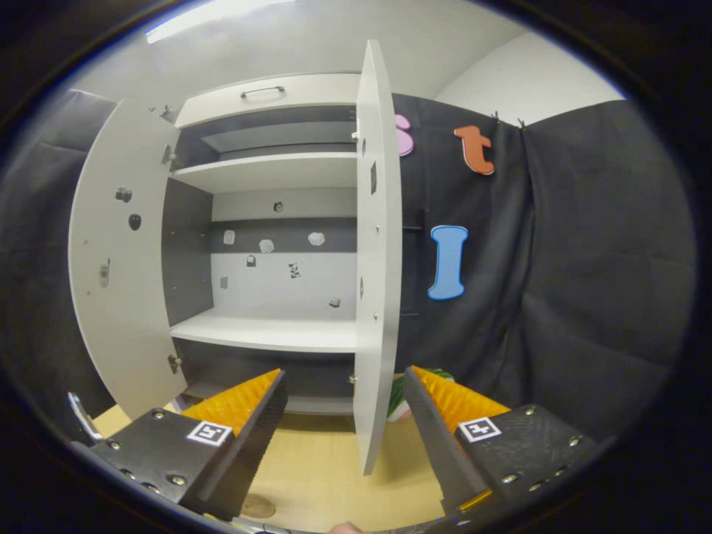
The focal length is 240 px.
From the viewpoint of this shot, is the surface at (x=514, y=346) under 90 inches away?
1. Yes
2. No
1. Yes
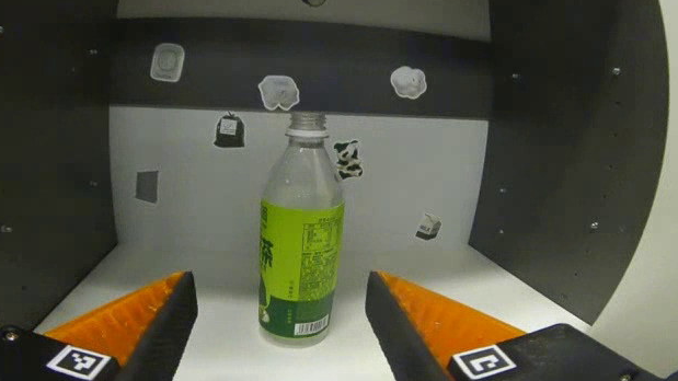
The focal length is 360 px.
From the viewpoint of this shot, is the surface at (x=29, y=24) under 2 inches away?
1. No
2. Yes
1. No
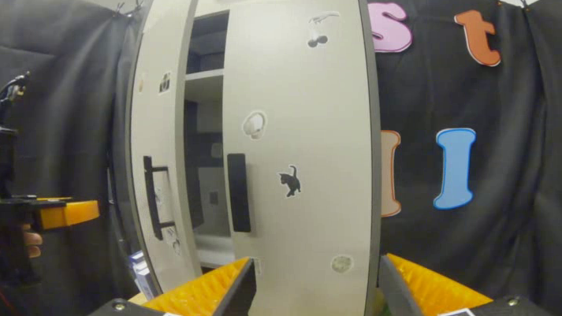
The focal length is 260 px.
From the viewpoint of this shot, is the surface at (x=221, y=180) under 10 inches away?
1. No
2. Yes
1. No
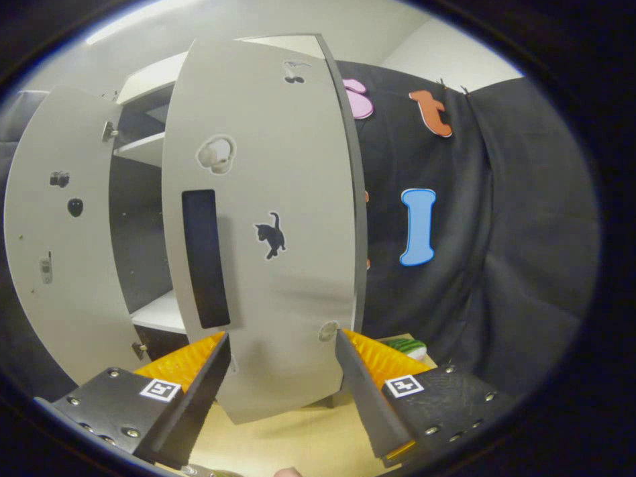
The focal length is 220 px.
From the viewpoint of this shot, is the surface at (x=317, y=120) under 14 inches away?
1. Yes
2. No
1. Yes
